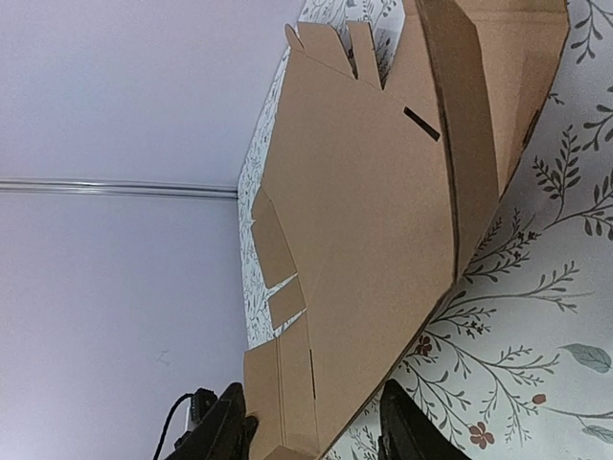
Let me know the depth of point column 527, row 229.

Estimated at 14 cm.

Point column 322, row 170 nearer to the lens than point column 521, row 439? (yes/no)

no

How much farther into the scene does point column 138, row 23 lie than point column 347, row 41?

About 11 cm further away.

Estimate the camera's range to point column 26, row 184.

Depth: 69 cm.

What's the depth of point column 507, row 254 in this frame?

Close to 15 cm.

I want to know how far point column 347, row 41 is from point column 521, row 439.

Straight line: 38 cm.

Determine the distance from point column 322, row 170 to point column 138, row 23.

Roughly 42 cm.

